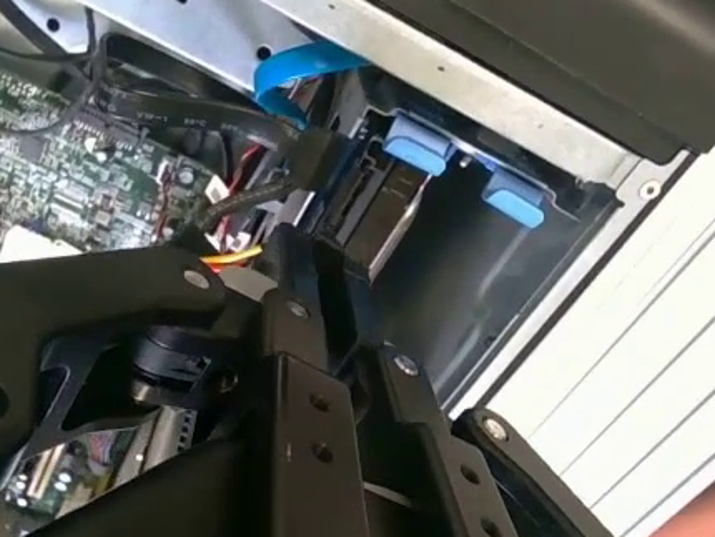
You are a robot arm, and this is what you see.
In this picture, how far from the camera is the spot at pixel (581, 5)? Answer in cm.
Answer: Estimated at 15.0 cm.
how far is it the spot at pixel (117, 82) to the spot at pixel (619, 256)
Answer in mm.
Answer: Close to 272 mm.
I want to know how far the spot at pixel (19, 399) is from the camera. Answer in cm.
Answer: That's 6.8 cm.
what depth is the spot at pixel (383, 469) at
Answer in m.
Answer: The depth is 0.104 m.
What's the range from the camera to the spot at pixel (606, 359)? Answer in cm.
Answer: Close to 40.2 cm.
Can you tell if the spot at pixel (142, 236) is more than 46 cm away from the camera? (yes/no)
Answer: no
